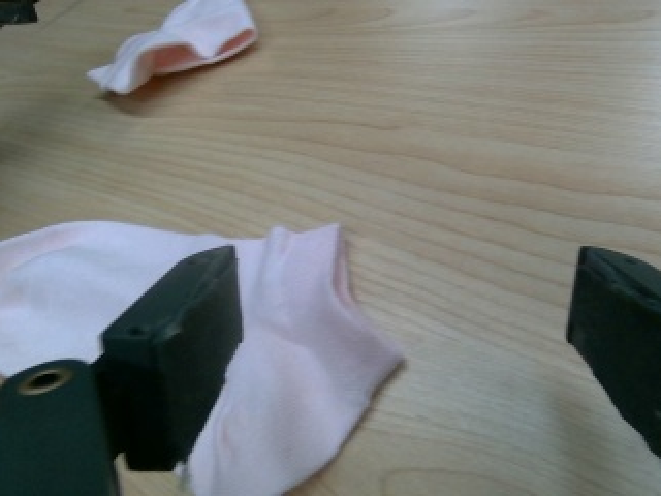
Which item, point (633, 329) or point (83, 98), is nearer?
point (633, 329)

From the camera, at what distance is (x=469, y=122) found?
18.5 cm

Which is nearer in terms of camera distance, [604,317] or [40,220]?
[604,317]

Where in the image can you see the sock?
(242, 331)

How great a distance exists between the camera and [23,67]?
1.266ft

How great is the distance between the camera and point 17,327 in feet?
0.63

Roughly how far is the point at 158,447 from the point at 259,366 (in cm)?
7.4

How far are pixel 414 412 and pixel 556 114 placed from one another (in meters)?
0.13

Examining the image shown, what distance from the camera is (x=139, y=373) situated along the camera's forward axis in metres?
0.07

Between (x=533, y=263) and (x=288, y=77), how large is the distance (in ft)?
0.57

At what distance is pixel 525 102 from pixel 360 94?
3.10 inches

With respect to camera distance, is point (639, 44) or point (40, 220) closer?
point (639, 44)

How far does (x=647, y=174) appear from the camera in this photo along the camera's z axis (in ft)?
0.47

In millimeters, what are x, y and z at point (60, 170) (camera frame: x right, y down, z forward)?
(-152, -44, 267)

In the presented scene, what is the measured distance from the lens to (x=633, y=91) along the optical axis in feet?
0.55

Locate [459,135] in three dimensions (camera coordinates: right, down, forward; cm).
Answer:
(5.4, -4.7, 18.3)

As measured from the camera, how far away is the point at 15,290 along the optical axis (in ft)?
0.65

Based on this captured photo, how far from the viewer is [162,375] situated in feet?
0.22
